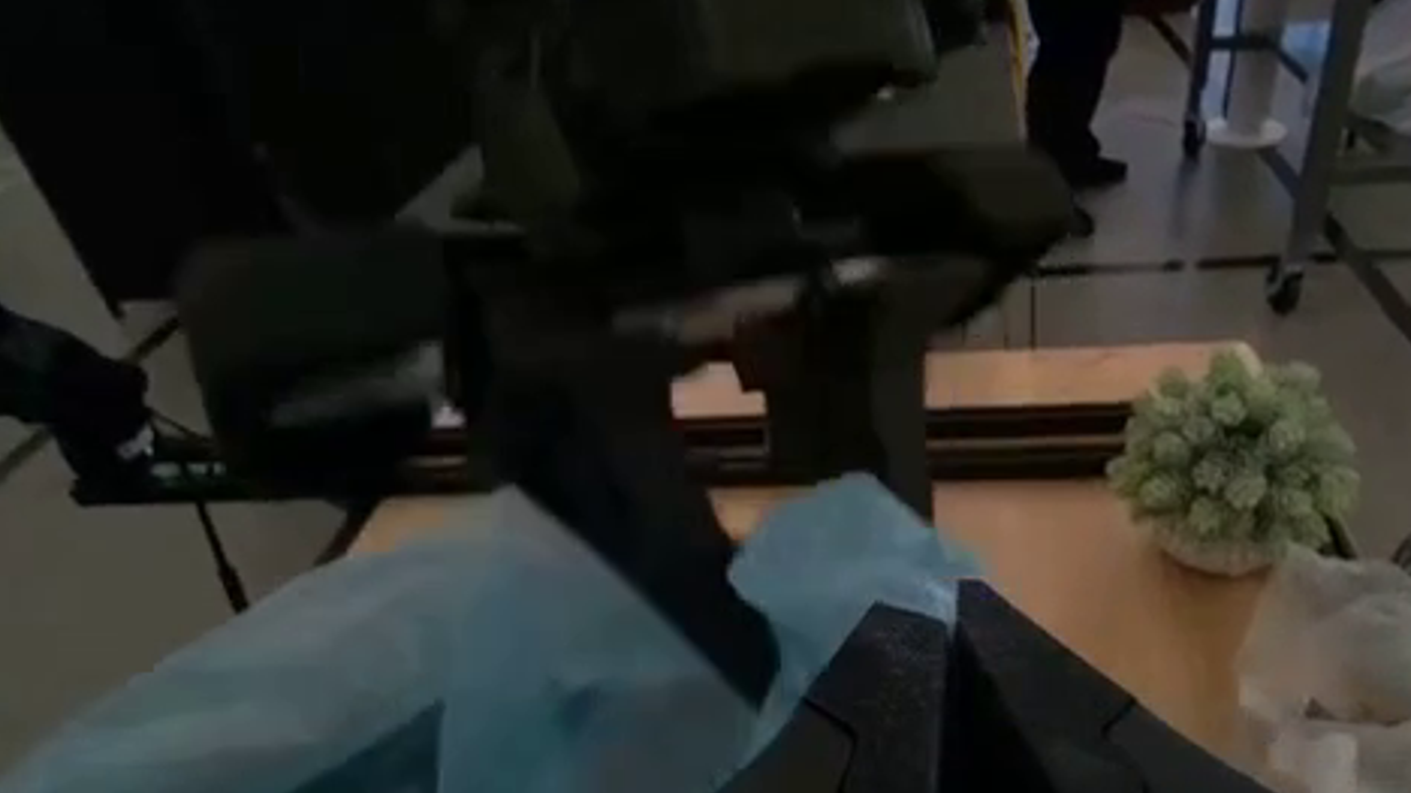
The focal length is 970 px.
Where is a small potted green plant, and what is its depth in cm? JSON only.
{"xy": [1234, 474], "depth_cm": 57.5}
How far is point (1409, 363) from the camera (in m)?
2.40
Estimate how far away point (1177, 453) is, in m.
0.59
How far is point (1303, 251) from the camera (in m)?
2.60
